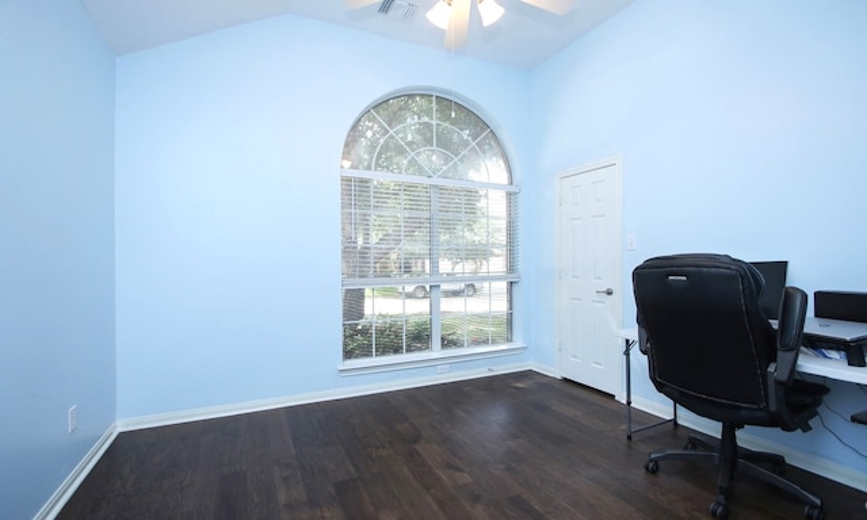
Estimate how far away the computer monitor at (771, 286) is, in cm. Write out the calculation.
Edges: (768, 261), (771, 319)
Physical span ≈ 32.5 cm
Apparent span = √((771 − 768)² + (319 − 261)²) = 58 px
Focal length ≈ 380 px
Depth = focal length × physical span ÷ apparent span = 380 × 32.5 ÷ 58 = 212.9 cm
